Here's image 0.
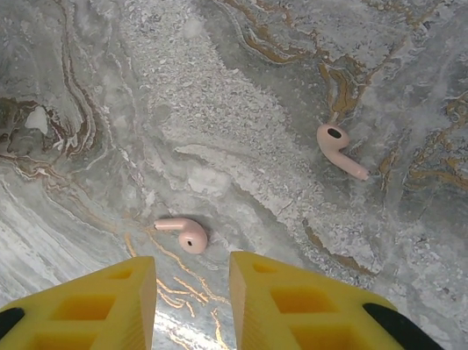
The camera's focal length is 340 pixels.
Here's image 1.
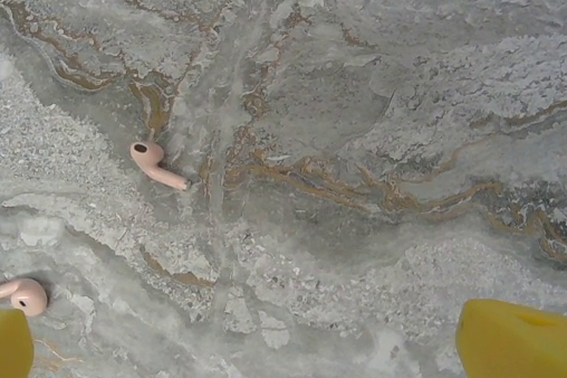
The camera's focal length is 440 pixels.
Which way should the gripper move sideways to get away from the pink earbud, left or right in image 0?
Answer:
Left.
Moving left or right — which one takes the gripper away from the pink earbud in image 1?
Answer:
Right.
